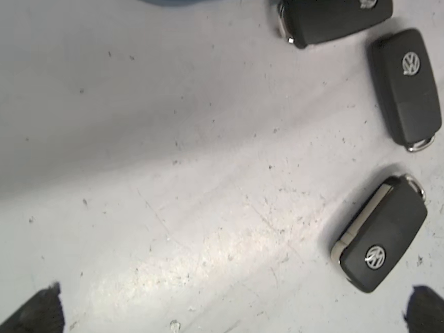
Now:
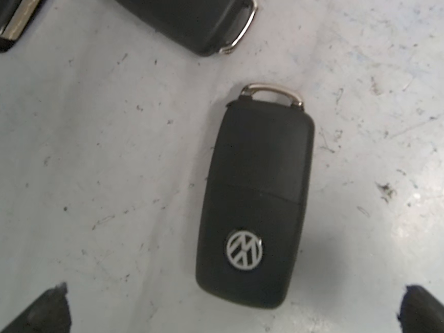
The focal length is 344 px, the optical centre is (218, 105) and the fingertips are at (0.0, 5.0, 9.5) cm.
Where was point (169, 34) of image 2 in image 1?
[383, 115]
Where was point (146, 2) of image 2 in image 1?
[387, 91]
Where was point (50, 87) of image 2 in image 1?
[304, 88]
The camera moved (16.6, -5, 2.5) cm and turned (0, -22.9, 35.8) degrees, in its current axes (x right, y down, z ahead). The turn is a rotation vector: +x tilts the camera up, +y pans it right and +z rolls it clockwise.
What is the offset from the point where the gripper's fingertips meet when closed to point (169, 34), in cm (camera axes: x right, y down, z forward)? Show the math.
In image 1: (383, 115)
Lens distortion: small
With the camera's turn undone = (383, 115) rotated by (0, 22.9, -35.8) degrees = (557, -65)
Shift in x = 557 - 169 = 388 px
Pixels from centre = 557 - 218 = 339 px
Depth = (focal length * move right - pixels from centre * move ahead) / shift = (344 * 16.6 - 339 * 2.5) / 388 = (5710.4 - 847.5) / 388 = 4862.9 / 388 = 12.5 cm
Right of the camera ~ -1.8 cm
Down from the camera ~ -2.4 cm
From the fingertips = (right, down, depth) - fingertips = (-1.8, -2.4, 12.5) - (0.0, 5.0, 9.5) = (-1.8, -7.4, 3.0) cm
Between the fingers? no
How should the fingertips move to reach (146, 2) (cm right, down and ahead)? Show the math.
In image 1: (387, 91)
Lens distortion: small
With the camera's turn undone = (387, 91) rotated by (0, 22.9, -35.8) degrees = (541, -93)
Shift in x = 541 - 146 = 395 px
Pixels from centre = 541 - 218 = 323 px
Depth = (focal length * move right - pixels from centre * move ahead) / shift = (344 * 16.6 - 323 * 2.5) / 395 = (5710.4 - 807.5) / 395 = 4902.9 / 395 = 12.4 cm
Right of the camera ~ -2.6 cm
Down from the camera ~ -3.5 cm
From the fingertips = (right, down, depth) - fingertips = (-2.6, -3.5, 12.4) - (0.0, 5.0, 9.5) = (-2.6, -8.5, 2.9) cm
Between the fingers? no
